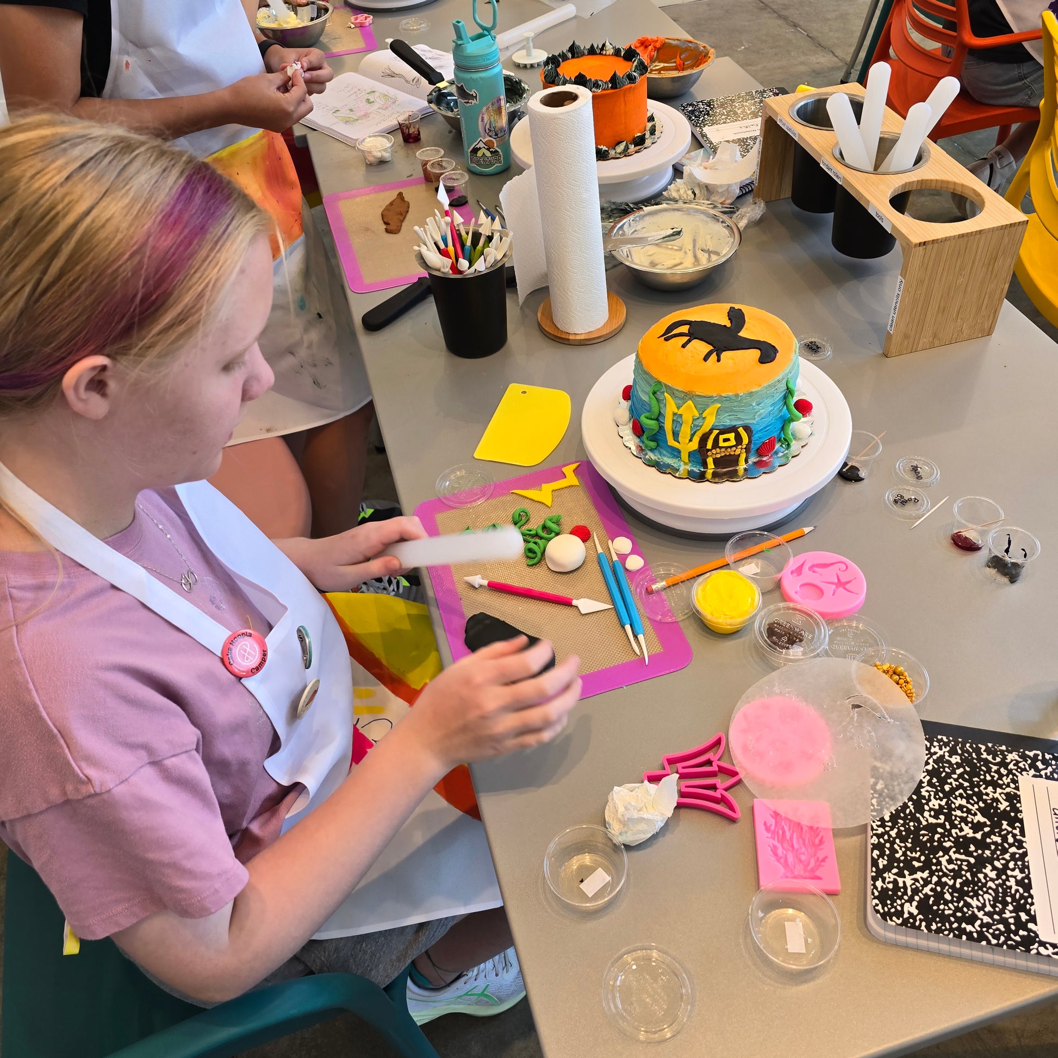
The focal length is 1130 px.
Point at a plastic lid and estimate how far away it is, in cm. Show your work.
Pixel: (832, 730)
Edge pixels: (732, 720), (925, 760)
Size in pixels = sqrt((925 - 732)^2 + (760 - 720)^2) = 197 px
Actual size: about 17.4 cm
Distance from the camera = focal length * actual size / size in pixels = 1130 * 17.4 / 197 = 99.8 cm
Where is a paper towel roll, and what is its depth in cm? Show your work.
Pixel: (568, 205)
Edge pixels: (560, 87), (581, 333)
Size in pixels = sqrt((581 - 560)^2 + (333 - 87)^2) = 247 px
Actual size: about 28.4 cm
Distance from the camera = focal length * actual size / size in pixels = 1130 * 28.4 / 247 = 129.9 cm
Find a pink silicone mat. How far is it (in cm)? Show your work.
Pixel: (580, 583)
Edge pixels: (428, 501), (668, 672)
Size in pixels = sqrt((668 - 428)^2 + (672 - 501)^2) = 295 px
Actual size: about 30.0 cm
Distance from the camera = focal length * actual size / size in pixels = 1130 * 30.0 / 295 = 114.9 cm
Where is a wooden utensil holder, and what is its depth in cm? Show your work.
Pixel: (930, 249)
Edge pixels: (765, 100), (998, 310)
Size in pixels = sqrt((998 - 765)^2 + (310 - 100)^2) = 314 px
Actual size: about 36.4 cm
Distance from the camera = focal length * actual size / size in pixels = 1130 * 36.4 / 314 = 131.0 cm
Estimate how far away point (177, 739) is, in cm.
91.7
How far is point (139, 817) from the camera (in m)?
0.873
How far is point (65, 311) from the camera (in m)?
0.854
